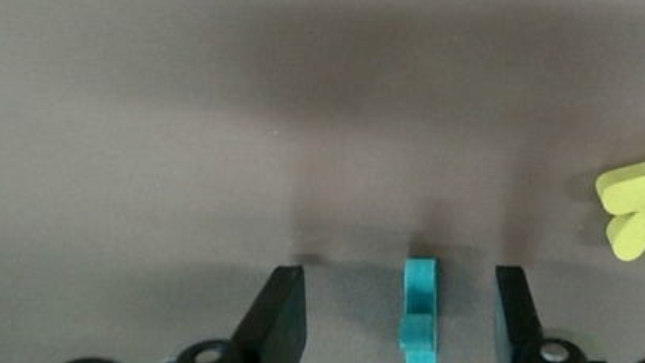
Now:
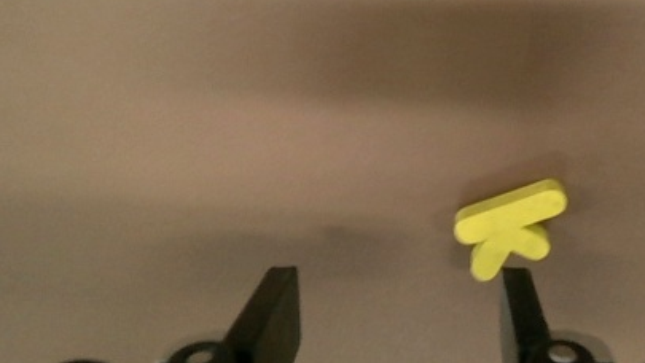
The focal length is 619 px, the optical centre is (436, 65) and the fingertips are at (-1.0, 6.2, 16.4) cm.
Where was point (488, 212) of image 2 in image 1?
[644, 177]
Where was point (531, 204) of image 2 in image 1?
out of view
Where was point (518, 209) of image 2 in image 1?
out of view
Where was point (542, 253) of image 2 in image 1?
out of view
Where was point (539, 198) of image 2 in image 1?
out of view
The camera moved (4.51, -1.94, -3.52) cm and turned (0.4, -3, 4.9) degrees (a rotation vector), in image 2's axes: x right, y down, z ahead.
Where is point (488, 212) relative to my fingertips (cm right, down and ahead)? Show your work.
Match in image 1: (644, 177)
Lens distortion: small
Corrected for the turn = (644, 177) rotated by (-0.4, 3, -4.9) degrees = (690, 164)
Parallax in x = 690 - 488 = 202 px
Pixels from centre = 690 - 436 = 254 px
Depth = (focal length * move right - pixels from centre * move ahead) / parallax = (619 * 4.51 - 254 * (-3.52)) / 202 = (2791.69 - (-894.08)) / 202 = 3685.77 / 202 = 18.2 cm
Right of the camera = (x - centre x) * depth / focal length = (488 - 436) * 18.2 / 619 = 1.5 cm
Down from the camera = (y - centre y) * depth / focal length = (212 - 65) * 18.2 / 619 = 4.3 cm
Offset = (right, down, depth) - fingertips = (1.5, 4.3, 18.2) - (-1.0, 6.2, 16.4) = (2.5, -1.9, 1.8) cm
Would closing now pinch that exact spot? no
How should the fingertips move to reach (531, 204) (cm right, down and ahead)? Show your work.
Match in image 1: out of view, so can't triangulate
Depth: about 17.9 cm
Right of the camera = (x - centre x) * depth / focal length = (531 - 436) * 17.9 / 619 = 2.7 cm
Down from the camera = (y - centre y) * depth / focal length = (204 - 65) * 17.9 / 619 = 4.0 cm
Offset = (right, down, depth) - fingertips = (2.7, 4.0, 17.9) - (-1.0, 6.2, 16.4) = (3.7, -2.2, 1.5) cm
Would closing now pinch that exact spot? no
